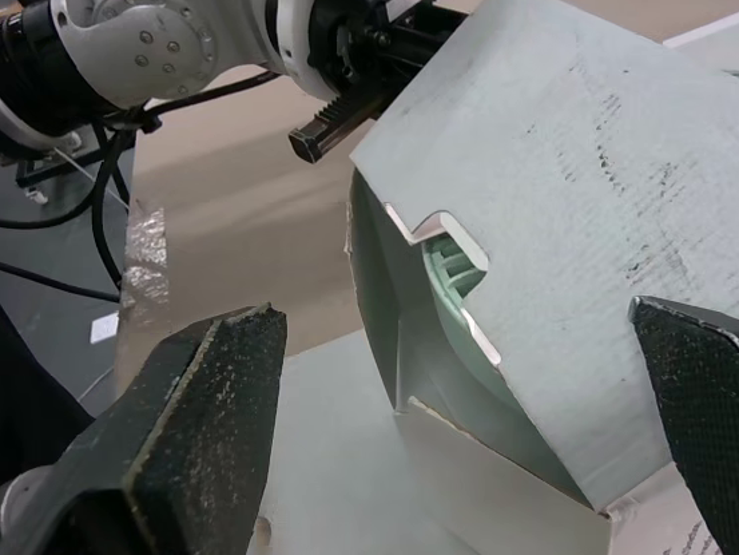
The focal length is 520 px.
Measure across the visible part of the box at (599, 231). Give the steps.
True size ≈ 14.6 cm
Endpoints: (454, 531), (683, 58)
Size in the image = √((683 − 454)² + (531 − 58)²) = 526 px
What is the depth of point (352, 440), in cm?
19.8
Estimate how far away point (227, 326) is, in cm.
7.8
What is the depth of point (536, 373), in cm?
10.6
